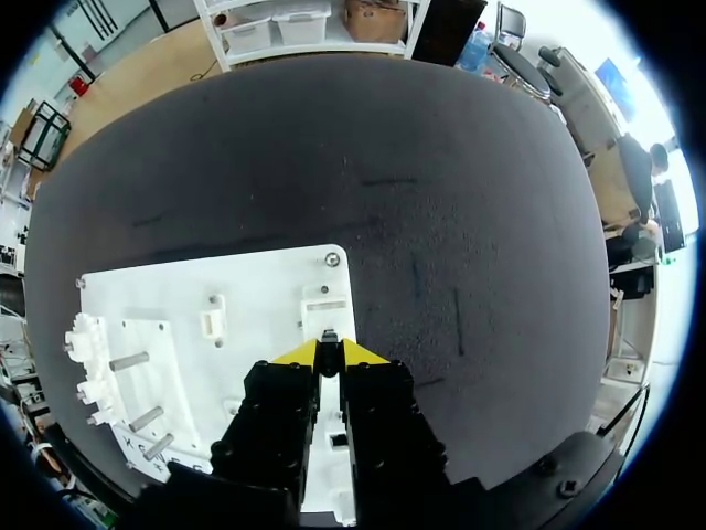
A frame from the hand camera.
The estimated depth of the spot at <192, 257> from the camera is 154 mm.
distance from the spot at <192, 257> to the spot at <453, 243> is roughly 203 mm
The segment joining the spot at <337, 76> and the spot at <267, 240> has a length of 181 mm.
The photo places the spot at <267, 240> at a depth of 160 mm.
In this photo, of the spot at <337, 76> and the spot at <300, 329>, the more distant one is the spot at <337, 76>.
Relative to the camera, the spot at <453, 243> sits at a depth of 167 mm.
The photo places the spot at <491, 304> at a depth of 163 mm.
